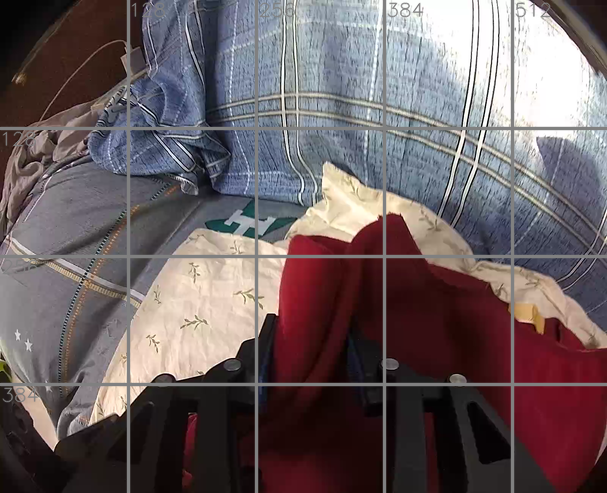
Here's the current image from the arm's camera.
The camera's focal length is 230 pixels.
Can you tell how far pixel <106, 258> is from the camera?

Roughly 0.187 m

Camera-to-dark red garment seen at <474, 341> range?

Roughly 0.109 m

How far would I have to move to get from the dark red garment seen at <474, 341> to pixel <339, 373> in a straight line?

Roughly 0.089 m

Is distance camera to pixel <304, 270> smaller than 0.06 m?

No

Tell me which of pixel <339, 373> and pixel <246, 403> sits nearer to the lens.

Pixel <246, 403>

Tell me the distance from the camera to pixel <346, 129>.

Roughly 0.161 m

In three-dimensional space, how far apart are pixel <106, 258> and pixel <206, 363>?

Roughly 0.170 m

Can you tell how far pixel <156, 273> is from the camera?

Roughly 0.217 m

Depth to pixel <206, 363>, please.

Roughly 0.149 m

